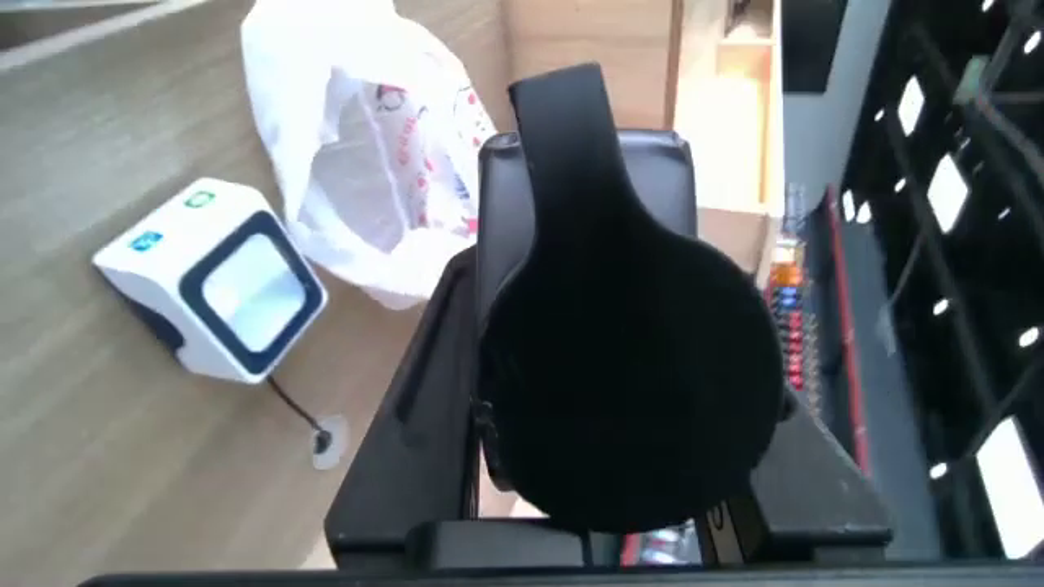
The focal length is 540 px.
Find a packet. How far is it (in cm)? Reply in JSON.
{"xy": [433, 155], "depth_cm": 53.3}
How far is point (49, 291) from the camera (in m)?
0.30
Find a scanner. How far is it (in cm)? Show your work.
Pixel: (221, 297)
Edge pixels: (160, 208), (281, 359)
Span in the image = sqrt((281 - 160)^2 + (359 - 208)^2) = 193 px
Actual span ≈ 12.4 cm
Distance = focal length * actual span / span in the image = 540 * 12.4 / 193 = 34.7 cm
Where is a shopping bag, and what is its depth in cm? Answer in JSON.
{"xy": [379, 181], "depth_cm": 58.2}
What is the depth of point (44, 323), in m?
0.30
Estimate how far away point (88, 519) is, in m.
0.35
